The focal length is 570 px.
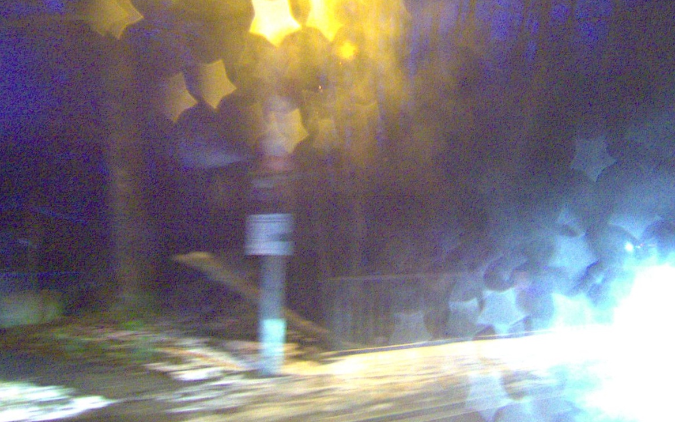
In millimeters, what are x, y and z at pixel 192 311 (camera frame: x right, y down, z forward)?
(-2598, 1761, 10696)

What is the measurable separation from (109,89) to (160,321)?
139 inches

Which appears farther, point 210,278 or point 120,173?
point 120,173

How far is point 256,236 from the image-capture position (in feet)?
20.7

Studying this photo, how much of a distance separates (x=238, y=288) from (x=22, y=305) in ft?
11.0

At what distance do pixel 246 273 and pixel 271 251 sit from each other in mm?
2740

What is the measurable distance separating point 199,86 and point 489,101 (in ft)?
39.3

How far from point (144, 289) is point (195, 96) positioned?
1095 centimetres

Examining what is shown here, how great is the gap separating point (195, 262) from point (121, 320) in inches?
61.5

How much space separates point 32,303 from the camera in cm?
931

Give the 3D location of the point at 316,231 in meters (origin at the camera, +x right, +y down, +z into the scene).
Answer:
(-0.51, 0.53, 15.25)

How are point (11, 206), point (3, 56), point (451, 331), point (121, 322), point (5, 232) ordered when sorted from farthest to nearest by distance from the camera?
1. point (11, 206)
2. point (5, 232)
3. point (451, 331)
4. point (3, 56)
5. point (121, 322)

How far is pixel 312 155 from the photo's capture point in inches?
581

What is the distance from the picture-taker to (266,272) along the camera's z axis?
243 inches

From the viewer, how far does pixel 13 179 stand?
151 ft

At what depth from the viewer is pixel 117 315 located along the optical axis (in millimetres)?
9178

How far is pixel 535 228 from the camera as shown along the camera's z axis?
31310mm

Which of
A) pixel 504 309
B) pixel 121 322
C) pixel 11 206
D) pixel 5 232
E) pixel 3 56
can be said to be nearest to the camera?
pixel 504 309

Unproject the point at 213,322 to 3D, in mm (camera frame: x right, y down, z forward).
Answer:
(-1989, 1756, 9525)

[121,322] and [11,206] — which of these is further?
[11,206]

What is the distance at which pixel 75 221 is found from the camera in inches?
1421

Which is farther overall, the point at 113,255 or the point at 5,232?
the point at 5,232

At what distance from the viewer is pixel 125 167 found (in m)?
9.46
